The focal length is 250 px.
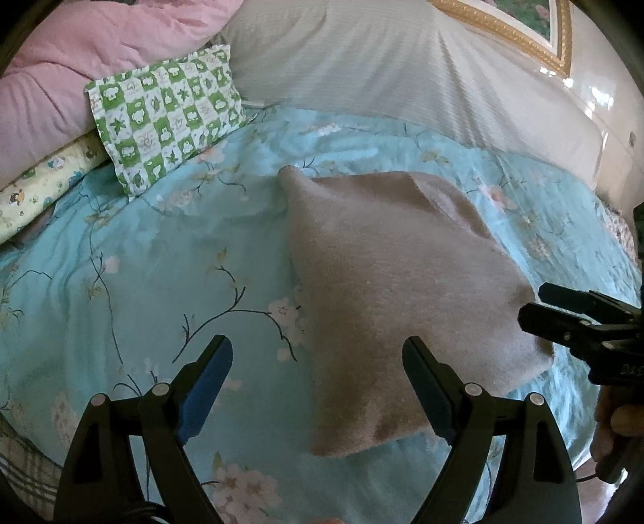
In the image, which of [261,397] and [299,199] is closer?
[261,397]

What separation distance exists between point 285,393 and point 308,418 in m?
0.024

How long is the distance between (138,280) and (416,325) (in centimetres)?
25.1

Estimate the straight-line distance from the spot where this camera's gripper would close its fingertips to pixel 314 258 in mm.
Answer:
62

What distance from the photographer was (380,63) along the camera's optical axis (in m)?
0.398

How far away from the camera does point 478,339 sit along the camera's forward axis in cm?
13.9

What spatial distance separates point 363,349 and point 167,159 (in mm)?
392

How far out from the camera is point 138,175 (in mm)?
285

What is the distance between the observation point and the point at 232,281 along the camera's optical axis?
217mm

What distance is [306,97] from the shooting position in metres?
0.480

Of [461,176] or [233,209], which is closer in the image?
[233,209]

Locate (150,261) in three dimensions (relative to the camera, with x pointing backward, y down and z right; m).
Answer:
(-0.226, -0.011, -0.180)

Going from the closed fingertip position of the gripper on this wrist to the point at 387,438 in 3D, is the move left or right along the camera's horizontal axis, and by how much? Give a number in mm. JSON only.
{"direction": "right", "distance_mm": 41}

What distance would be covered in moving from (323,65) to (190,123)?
319 millimetres

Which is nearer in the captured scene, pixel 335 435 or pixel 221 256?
pixel 335 435

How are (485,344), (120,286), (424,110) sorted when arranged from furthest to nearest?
(424,110) → (120,286) → (485,344)

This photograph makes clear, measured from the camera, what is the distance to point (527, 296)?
0.526 feet

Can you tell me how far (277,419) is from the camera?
0.477 feet

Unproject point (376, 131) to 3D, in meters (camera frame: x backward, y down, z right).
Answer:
(-0.453, -0.294, 0.123)

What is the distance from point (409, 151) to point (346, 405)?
452 mm

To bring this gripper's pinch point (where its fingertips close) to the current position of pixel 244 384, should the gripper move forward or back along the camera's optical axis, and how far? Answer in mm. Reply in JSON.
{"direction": "forward", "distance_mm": 28}

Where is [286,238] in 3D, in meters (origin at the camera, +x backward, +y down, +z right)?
(-0.257, -0.035, -0.032)

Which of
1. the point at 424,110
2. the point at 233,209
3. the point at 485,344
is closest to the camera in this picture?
the point at 485,344

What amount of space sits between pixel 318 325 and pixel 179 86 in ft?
1.434

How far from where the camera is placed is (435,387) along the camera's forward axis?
0.076 m

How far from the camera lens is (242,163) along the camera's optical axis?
0.370m

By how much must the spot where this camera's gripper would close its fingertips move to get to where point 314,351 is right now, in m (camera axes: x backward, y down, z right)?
(-0.017, 0.014, -0.002)
